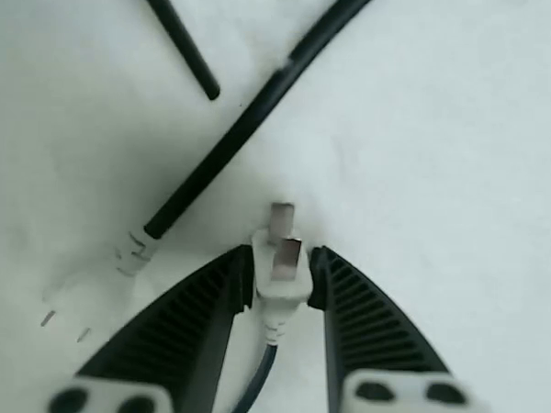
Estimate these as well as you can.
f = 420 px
Query: Less than 250 mm from the camera: is that where the white two-prong plug at <279, 269> is? (Y/N)
Result: Y.
Query: Which one's nearer, the spot at pixel <236, 168> or the spot at pixel <534, 394>?
Result: The spot at pixel <236, 168>.
Query: Is the spot at pixel <403, 58> nearer to the camera than the spot at pixel <129, 228>, or the other way round?
Result: The spot at pixel <403, 58>.
Query: what is distance of the spot at pixel <440, 31> to the camera
Result: Roughly 92 mm.
Query: How far is the spot at pixel <440, 31> located from the white two-prong plug at <279, 269>?
Result: Roughly 69 mm.
Query: what is distance of the spot at pixel <181, 117> to the camera
Result: Roughly 105 mm.
